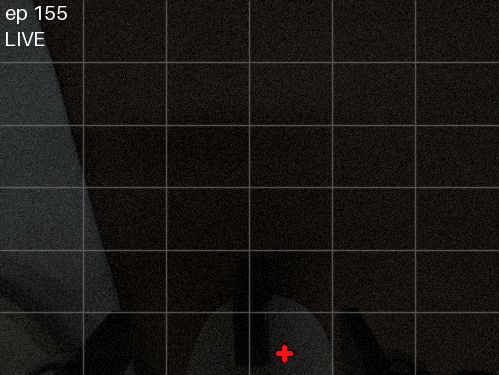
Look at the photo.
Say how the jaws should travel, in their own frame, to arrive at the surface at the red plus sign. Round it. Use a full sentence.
For the jaws to reach the surface at the red plus sign, they need to travel 2 centimetres to the right, 3 centimetres down and 2 centimetres forward.
